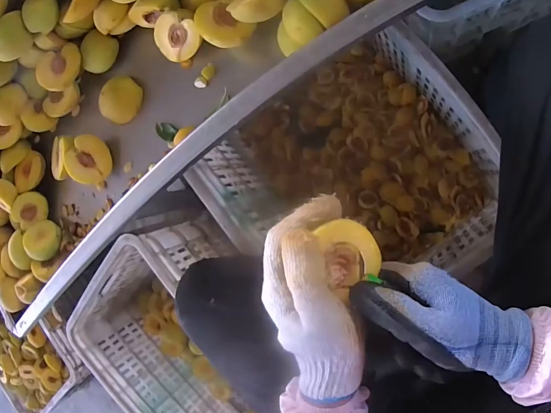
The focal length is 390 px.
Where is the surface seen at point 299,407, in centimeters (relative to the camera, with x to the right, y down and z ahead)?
(1.7, 15.5, 26.8)

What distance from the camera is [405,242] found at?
637mm

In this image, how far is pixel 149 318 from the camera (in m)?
0.855

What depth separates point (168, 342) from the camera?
2.837 ft

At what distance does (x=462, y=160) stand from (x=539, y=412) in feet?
1.608

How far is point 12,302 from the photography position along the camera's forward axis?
492mm

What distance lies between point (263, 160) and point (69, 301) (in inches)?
22.61

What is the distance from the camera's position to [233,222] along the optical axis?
1.783 ft

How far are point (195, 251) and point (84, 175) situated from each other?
12.49 inches

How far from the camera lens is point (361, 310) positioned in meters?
0.240

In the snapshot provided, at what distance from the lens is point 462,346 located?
0.215 m

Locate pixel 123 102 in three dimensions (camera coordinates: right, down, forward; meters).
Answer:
(-0.176, -0.125, 0.410)

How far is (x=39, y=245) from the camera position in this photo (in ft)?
1.465

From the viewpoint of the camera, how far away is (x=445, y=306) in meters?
0.227

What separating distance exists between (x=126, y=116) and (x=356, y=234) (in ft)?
1.018

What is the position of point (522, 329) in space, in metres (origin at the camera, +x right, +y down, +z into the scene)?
(0.171, 0.080, 0.216)
